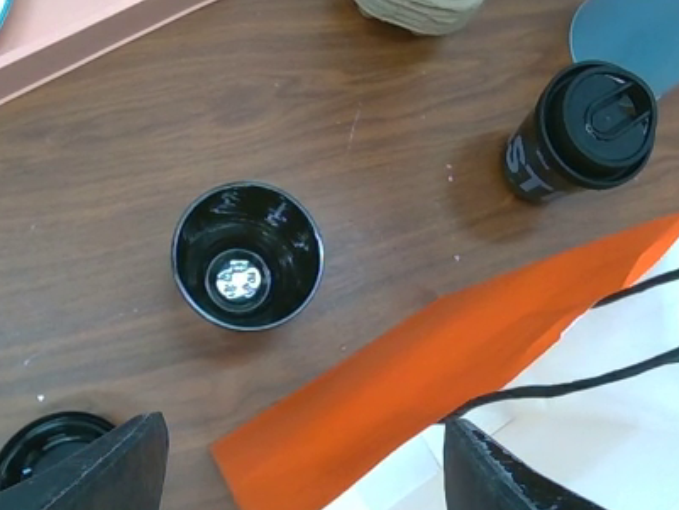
Query: Need to know if the surface at (188,431) is further from the camera than the surface at (446,263).
[A] Yes [B] No
Result: [B] No
Query: What's the depth of the surface at (26,315) in this frame?
[A] 65.5 centimetres [B] 44.8 centimetres
Result: [B] 44.8 centimetres
Query: Looking at this photo, would you say the surface at (583,363) is nearer to the camera than the surface at (234,234)?
[A] Yes [B] No
Result: [A] Yes
